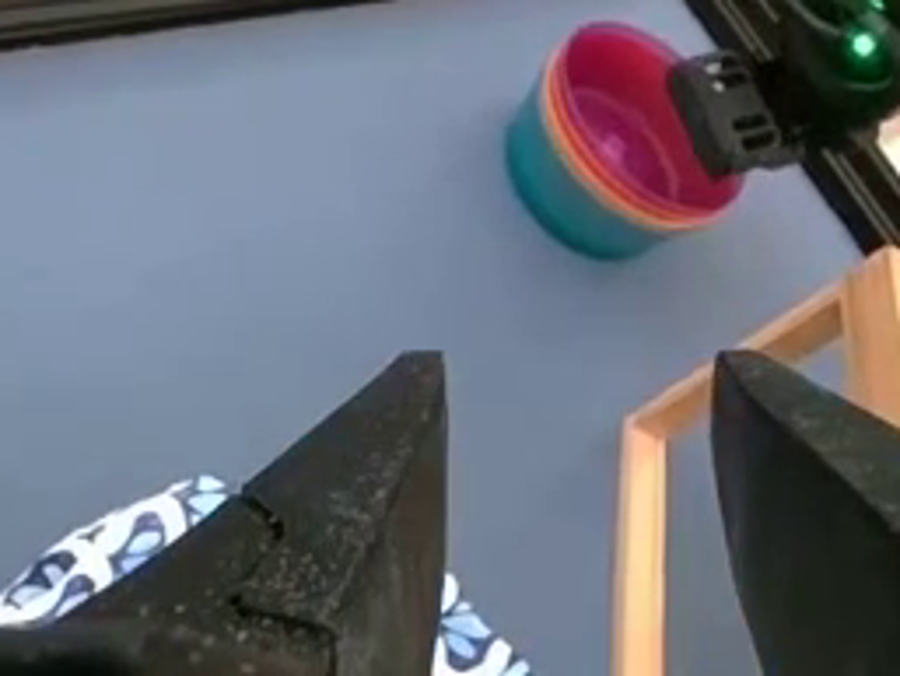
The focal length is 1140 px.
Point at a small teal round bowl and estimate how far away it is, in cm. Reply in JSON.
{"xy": [576, 215], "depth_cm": 57.5}
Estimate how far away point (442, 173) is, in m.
0.58
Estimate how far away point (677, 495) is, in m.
0.54
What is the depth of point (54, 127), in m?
0.47
